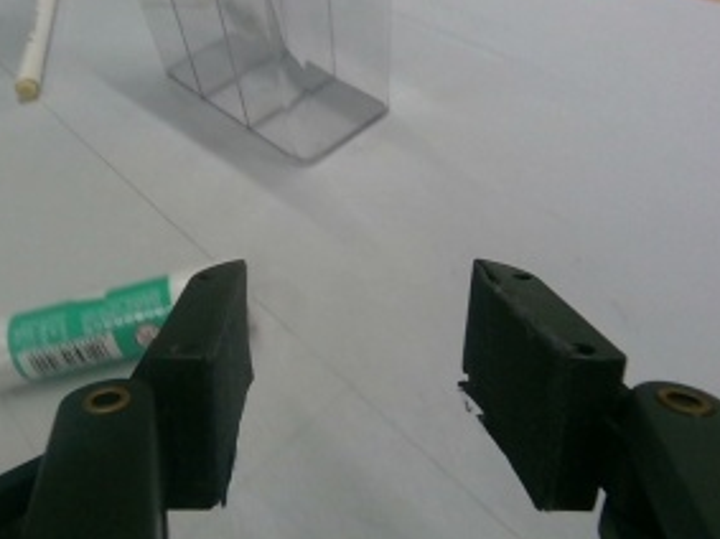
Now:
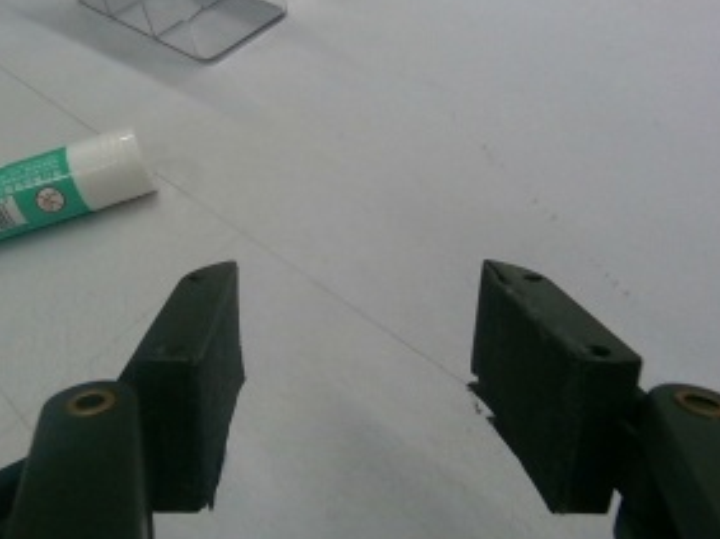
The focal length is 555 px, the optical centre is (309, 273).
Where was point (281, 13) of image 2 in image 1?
[383, 110]
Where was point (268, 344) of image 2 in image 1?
[380, 535]
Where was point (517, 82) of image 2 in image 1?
[649, 222]
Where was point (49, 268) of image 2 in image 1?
hidden
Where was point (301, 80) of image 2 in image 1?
[407, 195]
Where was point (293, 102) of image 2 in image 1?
[400, 223]
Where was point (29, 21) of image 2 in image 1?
[119, 94]
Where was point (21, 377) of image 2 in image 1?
out of view
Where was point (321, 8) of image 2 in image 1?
[426, 107]
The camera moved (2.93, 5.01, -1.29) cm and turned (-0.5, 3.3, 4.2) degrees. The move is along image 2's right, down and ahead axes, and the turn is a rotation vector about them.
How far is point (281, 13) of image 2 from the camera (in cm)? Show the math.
Same point in image 1: (383, 110)
Lens distortion: small
With the camera's turn undone = (383, 110) rotated by (0.5, -3.3, -4.2) degrees = (339, 102)
Shift in y = 102 − 13 = 89 px
Pixels from centre = 102 − 273 = -171 px
Depth = (focal length × move down − pixels from centre × move ahead) ÷ shift = (555 × 5.01 − (-171) × (-1.29)) ÷ 89 = (2780.55 − 220.59) ÷ 89 = 2559.96 ÷ 89 = 28.8 cm
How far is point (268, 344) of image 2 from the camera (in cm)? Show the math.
Same point in image 1: (380, 535)
Lens distortion: small
With the camera's turn undone = (380, 535) rotated by (0.5, -3.3, -4.2) degrees = (366, 523)
Shift in y = 523 − 344 = 179 px
Pixels from centre = 523 − 273 = 250 px
Depth = (focal length × move down − pixels from centre × move ahead) ÷ shift = (555 × 5.01 − 250 × (-1.29)) ÷ 179 = (2780.55 − (-322.5)) ÷ 179 = 3103.05 ÷ 179 = 17.3 cm
